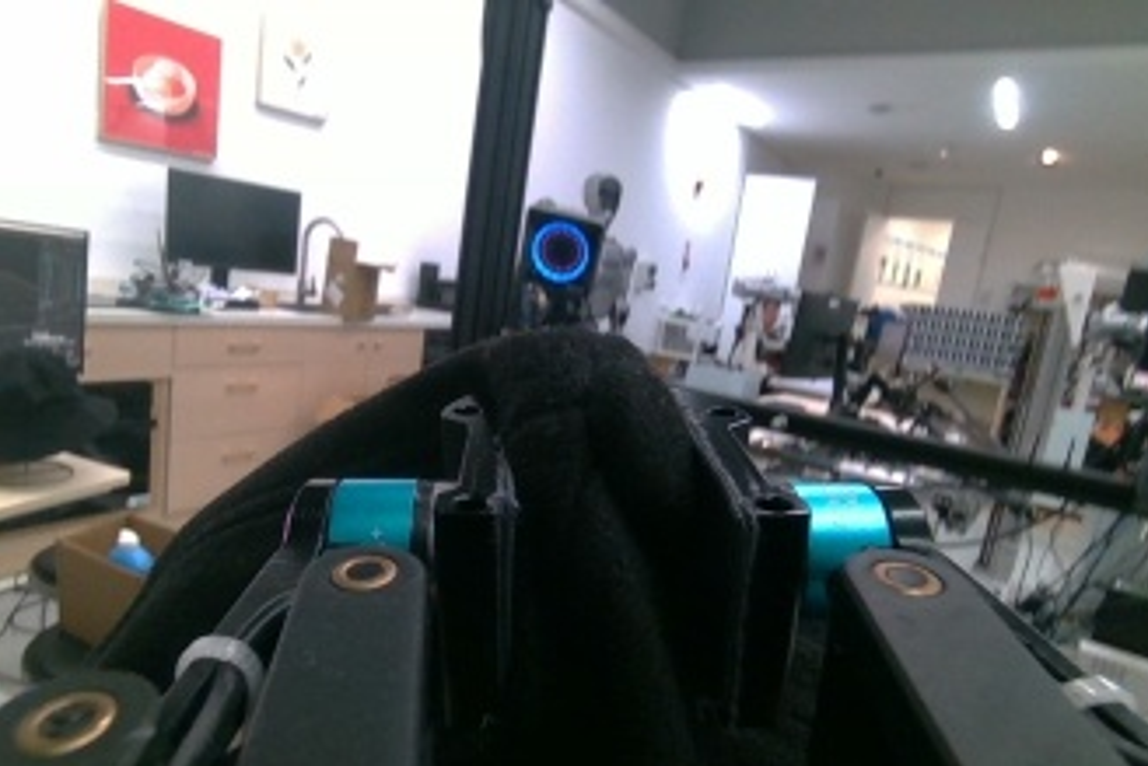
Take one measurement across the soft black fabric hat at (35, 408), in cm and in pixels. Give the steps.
Real span ≈ 21.1 cm
Edges: (35, 348), (35, 459)
Span in the image = 459 - 348 = 111 px
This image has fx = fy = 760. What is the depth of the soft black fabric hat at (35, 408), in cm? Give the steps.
Depth = focal length · real span / span in the image = 760 · 21.1 / 111 = 144.5 cm
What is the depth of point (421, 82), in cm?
393.3
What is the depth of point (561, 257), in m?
1.201
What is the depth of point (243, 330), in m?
2.908
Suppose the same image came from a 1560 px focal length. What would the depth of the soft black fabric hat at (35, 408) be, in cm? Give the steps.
Depth = focal length · real span / span in the image = 1560 · 21.1 / 111 = 296.5 cm
